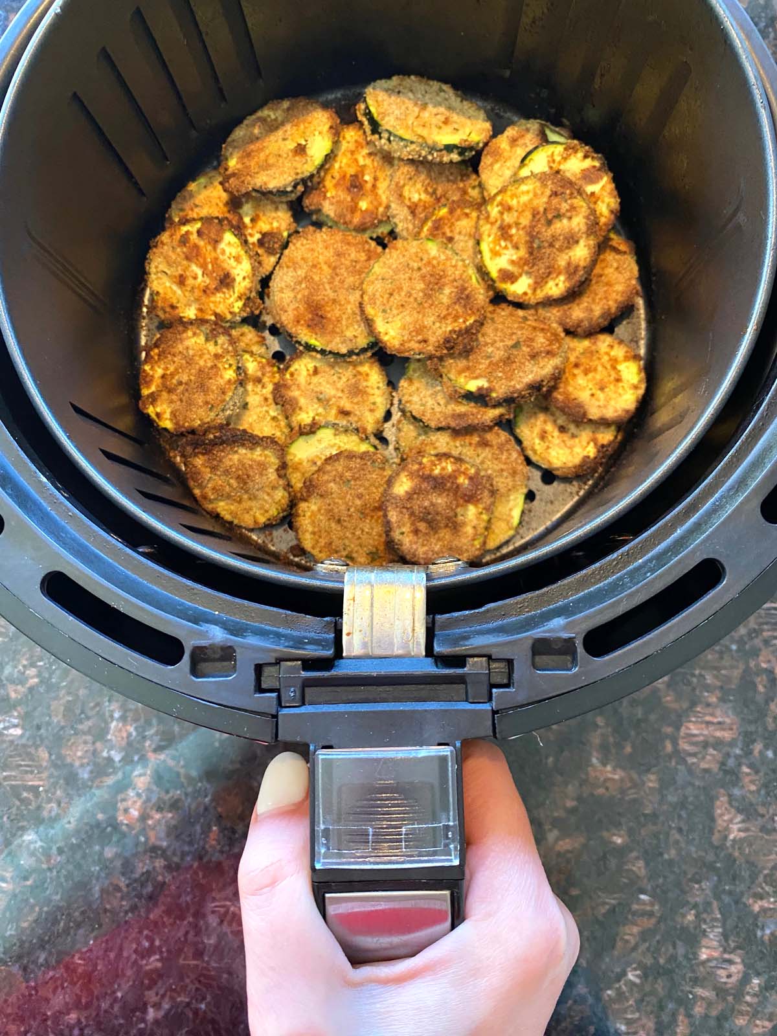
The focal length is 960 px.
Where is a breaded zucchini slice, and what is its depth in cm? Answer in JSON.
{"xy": [423, 119], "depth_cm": 36.4}
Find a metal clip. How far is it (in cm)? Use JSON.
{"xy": [384, 612], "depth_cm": 25.0}
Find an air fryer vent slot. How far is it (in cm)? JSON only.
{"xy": [111, 621], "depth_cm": 26.4}
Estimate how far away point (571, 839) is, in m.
0.353
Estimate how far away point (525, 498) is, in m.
0.371
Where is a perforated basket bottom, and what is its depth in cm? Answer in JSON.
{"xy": [543, 485], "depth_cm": 37.5}
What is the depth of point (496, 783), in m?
0.295
